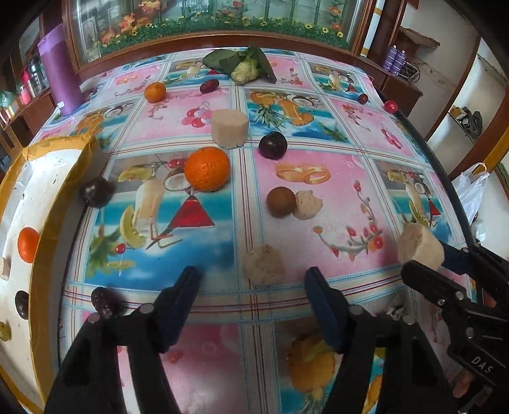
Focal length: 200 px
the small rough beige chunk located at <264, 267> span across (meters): 0.024
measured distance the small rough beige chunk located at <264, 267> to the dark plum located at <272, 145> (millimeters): 105
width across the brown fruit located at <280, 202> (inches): 0.8
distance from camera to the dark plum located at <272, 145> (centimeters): 16.0
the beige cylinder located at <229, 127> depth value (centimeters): 15.4
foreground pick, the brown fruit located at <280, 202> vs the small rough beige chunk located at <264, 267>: small rough beige chunk
